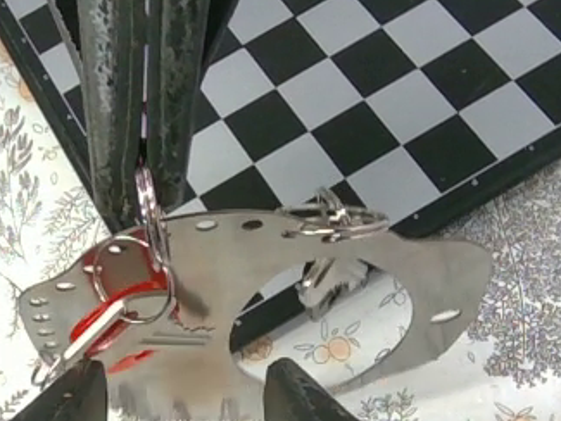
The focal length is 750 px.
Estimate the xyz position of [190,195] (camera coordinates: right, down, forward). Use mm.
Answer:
(-50, -8, 411)

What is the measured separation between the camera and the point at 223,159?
420mm

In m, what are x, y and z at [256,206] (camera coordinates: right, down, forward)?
(-0.014, -0.002, 0.405)

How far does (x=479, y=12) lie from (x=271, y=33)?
0.12 m

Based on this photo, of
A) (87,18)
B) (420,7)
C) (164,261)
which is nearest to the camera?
(87,18)

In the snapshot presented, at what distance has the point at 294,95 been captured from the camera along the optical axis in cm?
43.5

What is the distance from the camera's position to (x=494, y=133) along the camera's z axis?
0.42 m

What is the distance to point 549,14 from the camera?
447 mm

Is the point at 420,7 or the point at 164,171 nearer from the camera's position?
the point at 164,171

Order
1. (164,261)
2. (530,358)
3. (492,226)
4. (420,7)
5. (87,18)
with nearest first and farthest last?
1. (87,18)
2. (164,261)
3. (530,358)
4. (492,226)
5. (420,7)

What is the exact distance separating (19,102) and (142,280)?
1.208 ft

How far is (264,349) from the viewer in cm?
39.0

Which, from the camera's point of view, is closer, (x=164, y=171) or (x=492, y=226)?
(x=164, y=171)

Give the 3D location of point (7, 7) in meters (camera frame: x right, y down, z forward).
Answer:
(-0.179, -0.133, 0.484)

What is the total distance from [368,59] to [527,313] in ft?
0.54

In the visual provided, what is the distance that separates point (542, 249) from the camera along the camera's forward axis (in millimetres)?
407

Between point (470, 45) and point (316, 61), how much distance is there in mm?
85

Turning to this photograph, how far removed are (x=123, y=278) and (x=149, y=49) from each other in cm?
4.6

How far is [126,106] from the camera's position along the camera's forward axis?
11.9cm

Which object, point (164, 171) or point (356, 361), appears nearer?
point (164, 171)

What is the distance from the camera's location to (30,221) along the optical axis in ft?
1.42

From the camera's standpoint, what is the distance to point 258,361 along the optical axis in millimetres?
387

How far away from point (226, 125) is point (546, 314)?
0.645ft
